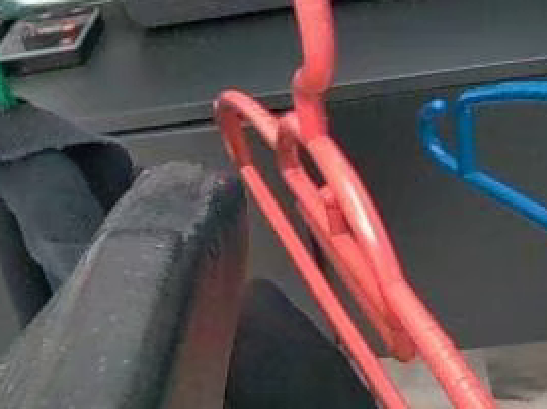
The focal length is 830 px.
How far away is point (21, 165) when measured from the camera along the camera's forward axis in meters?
0.25

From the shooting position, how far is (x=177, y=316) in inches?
2.72

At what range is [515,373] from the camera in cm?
108.0

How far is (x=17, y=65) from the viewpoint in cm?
84.8

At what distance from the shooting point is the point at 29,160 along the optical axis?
0.829 feet

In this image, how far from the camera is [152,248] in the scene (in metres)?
0.07

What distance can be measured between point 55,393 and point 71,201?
0.19 m

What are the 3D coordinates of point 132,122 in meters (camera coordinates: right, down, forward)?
(-0.123, -0.073, 0.746)

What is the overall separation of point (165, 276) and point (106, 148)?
0.19m

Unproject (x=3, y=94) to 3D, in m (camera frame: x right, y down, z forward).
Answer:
(-0.079, -0.033, 0.251)

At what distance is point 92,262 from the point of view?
76mm

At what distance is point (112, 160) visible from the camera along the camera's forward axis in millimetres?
259

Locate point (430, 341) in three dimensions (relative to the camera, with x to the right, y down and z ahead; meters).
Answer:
(0.034, 0.030, 0.180)

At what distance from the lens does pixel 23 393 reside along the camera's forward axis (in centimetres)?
6.4
